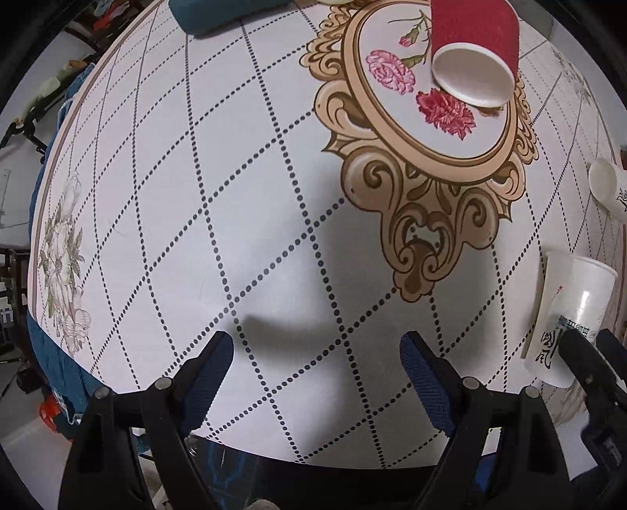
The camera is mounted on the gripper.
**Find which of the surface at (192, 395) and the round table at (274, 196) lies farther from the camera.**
round table at (274, 196)

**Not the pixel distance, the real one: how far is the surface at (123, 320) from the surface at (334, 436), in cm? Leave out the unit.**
18.9

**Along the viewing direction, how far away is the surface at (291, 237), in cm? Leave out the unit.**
14.2

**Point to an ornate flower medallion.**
(431, 188)

